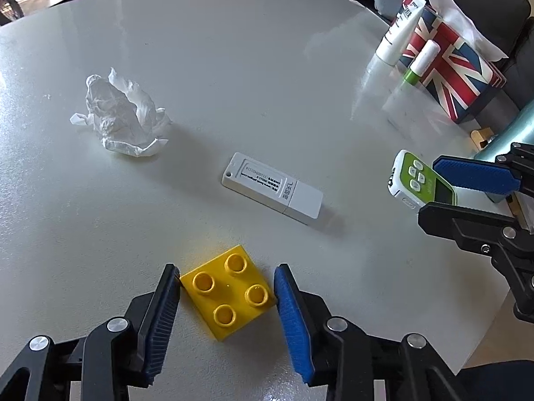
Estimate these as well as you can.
| depth of the white stick near x=272, y=189 | 147 mm |
| width of the white stick near x=272, y=189 in scene | 22 mm |
| depth at the yellow brick near x=228, y=296 | 110 mm |
| the white stick near x=272, y=189 max extent | 58 mm |
| which farther the table near x=268, y=52 vs the crumpled tissue near x=121, y=119 | The table |
